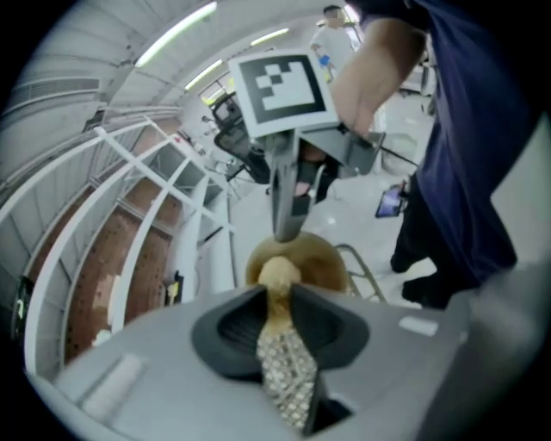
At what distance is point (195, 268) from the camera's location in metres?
1.40

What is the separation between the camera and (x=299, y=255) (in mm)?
160

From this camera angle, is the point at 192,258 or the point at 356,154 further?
the point at 192,258

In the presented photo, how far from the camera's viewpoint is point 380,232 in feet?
2.60

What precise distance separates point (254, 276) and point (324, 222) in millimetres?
1000

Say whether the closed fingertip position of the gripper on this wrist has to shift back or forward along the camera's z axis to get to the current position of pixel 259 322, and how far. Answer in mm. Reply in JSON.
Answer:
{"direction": "back", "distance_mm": 21}

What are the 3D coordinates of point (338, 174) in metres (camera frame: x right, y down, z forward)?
(0.067, -0.048, 0.127)

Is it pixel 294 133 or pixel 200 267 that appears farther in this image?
pixel 200 267

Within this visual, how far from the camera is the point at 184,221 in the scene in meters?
1.34

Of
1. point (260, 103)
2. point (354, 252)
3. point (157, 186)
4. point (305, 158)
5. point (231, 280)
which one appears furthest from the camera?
point (157, 186)

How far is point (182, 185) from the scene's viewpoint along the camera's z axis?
73.22 inches

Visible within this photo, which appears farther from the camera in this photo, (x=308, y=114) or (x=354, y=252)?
(x=354, y=252)

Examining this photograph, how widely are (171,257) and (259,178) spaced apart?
1.18m

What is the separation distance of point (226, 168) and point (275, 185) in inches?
81.84

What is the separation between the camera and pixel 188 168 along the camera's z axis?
1.73 metres

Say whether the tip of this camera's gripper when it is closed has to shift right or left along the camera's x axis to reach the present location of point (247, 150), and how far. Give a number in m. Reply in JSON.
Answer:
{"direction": "left", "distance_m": 0.223}

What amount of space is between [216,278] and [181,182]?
1682mm

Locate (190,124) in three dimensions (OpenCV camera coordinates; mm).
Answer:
(-2727, -3043, 3142)

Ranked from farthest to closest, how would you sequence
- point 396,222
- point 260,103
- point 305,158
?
point 396,222, point 305,158, point 260,103

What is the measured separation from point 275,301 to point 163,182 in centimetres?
141.0

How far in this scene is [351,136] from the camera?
8.1 centimetres

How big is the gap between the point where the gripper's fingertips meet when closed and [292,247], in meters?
0.06

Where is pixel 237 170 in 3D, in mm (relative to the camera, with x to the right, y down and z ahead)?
(-519, -648, 1633)

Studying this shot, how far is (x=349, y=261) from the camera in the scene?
81.2cm

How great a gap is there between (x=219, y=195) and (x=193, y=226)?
1071 mm

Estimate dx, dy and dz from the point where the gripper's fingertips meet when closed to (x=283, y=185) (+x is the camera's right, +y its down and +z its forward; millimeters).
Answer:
(-1, -83, 2)

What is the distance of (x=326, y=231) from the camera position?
1.00 m
